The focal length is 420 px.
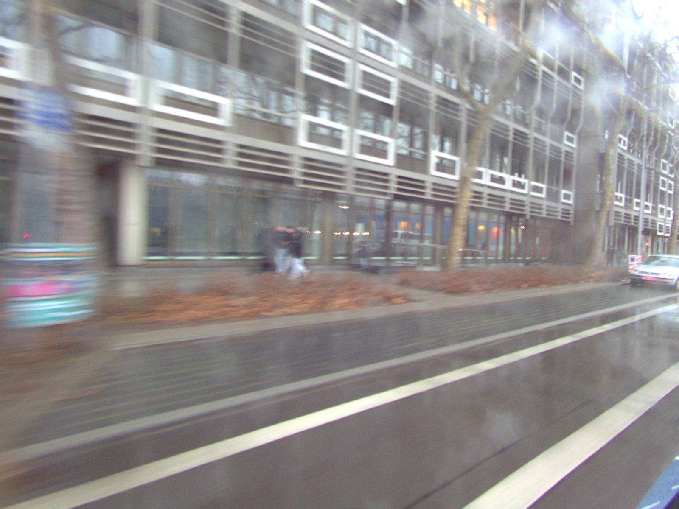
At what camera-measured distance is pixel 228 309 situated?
7.42 metres

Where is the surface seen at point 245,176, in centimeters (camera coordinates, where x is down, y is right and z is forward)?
(-265, -328, 1488)

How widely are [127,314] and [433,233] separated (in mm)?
17654

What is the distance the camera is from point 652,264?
57.6ft

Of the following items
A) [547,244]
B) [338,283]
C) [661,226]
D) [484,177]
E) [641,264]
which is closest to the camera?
[338,283]

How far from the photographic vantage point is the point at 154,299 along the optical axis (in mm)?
7494

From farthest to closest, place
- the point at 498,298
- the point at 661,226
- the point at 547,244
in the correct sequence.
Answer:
1. the point at 661,226
2. the point at 547,244
3. the point at 498,298

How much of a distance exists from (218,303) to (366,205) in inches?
464

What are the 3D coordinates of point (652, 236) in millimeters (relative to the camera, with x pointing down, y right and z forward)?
(-1620, 28690, 37764)

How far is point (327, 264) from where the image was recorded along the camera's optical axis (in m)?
17.3

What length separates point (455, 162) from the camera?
74.8ft

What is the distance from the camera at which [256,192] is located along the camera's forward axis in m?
17.9

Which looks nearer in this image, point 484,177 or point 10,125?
point 10,125

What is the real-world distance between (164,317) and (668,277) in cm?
1892

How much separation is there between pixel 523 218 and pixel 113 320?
93.1 ft

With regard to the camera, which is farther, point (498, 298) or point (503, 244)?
point (503, 244)

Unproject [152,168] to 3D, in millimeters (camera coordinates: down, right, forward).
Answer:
(-2623, -5932, 13481)

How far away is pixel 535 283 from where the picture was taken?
14.7 metres

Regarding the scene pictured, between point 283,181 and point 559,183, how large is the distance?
24.5m

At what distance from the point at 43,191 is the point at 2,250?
17.8 feet

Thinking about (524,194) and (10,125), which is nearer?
(10,125)

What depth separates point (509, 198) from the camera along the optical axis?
24.4 m

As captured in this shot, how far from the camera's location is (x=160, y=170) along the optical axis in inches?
537
